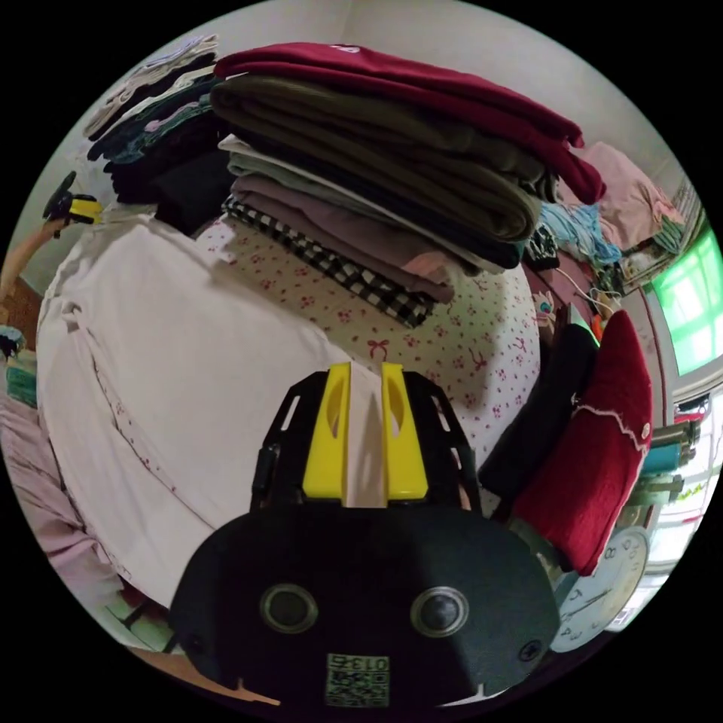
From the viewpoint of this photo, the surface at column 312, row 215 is 254 mm away.
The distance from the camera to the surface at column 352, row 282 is 318 mm.
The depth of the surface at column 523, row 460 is 220 mm.
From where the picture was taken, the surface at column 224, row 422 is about 245 mm away.
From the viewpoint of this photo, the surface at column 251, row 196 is 269 mm away.
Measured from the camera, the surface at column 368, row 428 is 276 mm away.
